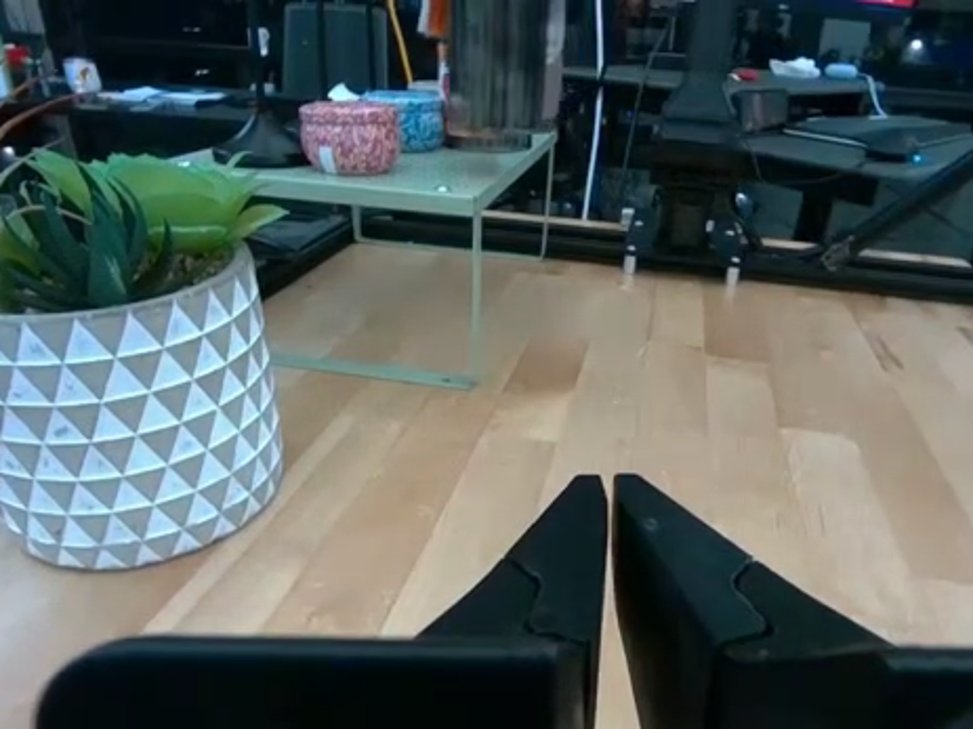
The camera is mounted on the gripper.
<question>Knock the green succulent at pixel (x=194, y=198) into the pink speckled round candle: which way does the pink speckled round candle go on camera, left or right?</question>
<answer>right</answer>
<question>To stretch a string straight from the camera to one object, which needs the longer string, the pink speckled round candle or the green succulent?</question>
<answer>the pink speckled round candle</answer>
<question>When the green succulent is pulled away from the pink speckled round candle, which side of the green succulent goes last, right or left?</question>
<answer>right</answer>
